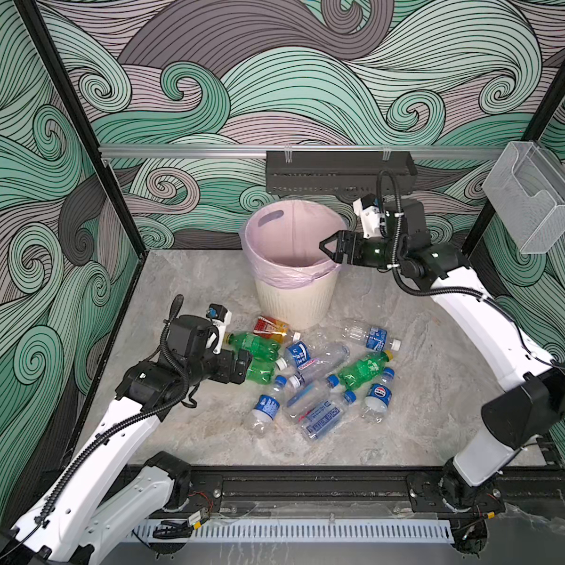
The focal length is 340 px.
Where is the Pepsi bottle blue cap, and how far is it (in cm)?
(378, 396), 83.2 cm
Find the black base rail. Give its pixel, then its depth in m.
(523, 489), 0.765 m
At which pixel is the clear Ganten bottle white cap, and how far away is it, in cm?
(317, 356), 92.3 cm
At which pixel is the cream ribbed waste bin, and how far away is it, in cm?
(310, 307), 93.1 cm
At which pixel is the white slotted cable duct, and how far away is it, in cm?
(426, 530), 70.7 cm
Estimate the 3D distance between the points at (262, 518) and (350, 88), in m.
1.014
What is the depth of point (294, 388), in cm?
88.9
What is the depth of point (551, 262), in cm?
88.0
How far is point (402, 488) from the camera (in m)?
0.769
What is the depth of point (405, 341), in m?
0.995
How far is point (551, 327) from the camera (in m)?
0.887
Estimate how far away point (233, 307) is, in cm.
108.2
